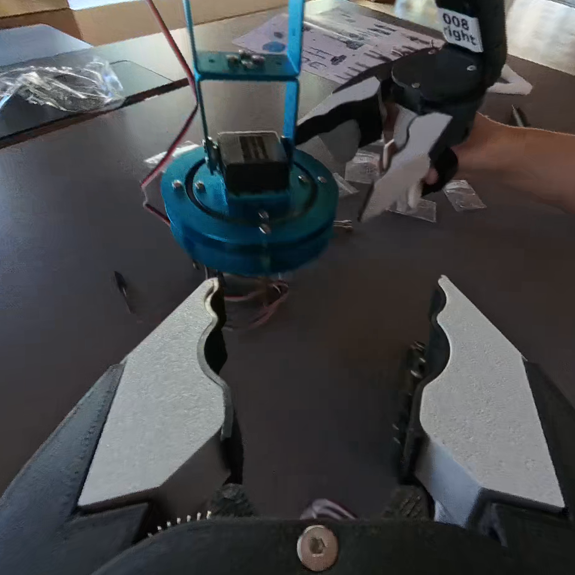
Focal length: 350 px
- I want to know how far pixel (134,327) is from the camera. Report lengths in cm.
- about 25.9 cm
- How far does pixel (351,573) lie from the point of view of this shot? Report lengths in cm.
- about 4.4 cm
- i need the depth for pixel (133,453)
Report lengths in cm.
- about 7.0 cm
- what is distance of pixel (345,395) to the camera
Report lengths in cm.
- about 22.7 cm
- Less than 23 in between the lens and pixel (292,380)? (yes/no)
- yes
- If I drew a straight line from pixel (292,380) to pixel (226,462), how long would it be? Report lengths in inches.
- about 6.4 in
